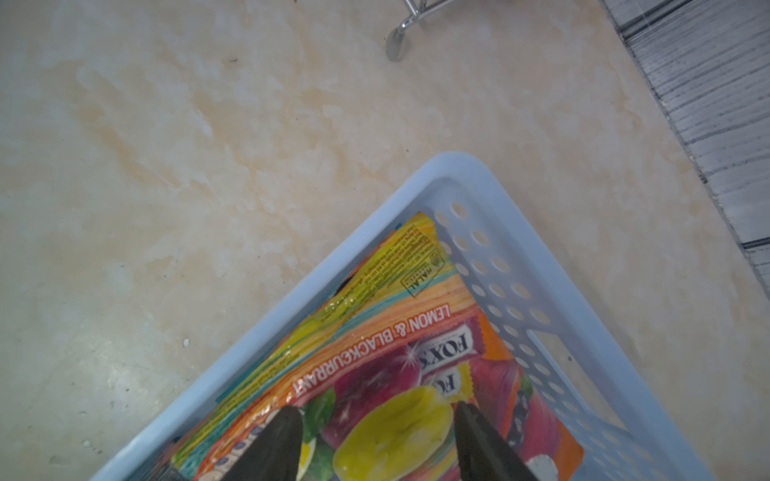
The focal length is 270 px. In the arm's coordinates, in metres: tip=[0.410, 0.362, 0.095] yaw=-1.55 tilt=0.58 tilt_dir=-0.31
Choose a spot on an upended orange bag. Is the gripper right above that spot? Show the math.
Upended orange bag: pixel (399, 349)
Where the gripper would land: (378, 403)
Error right in the picture ≈ 0.007 m
Error up in the picture ≈ 0.018 m
Picture right, in the arm's axes = (cos(yaw), sin(yaw)) = (cos(-1.55), sin(-1.55)) = (0.021, -1.000)
Picture up, in the arm's axes = (-sin(yaw), cos(yaw)) = (1.000, 0.021)
Move = error right × picture right + error up × picture up = 0.007 × (0.021, -1.000) + 0.018 × (1.000, 0.021) = (0.018, -0.007) m
Goal = tip + move = (0.410, 0.362) + (0.018, -0.007) = (0.428, 0.355) m
Distance to move = √(0.018² + (-0.007)²) = 0.019 m
Lined up (within 0.02 m)? 0.019 < 0.02, so yes
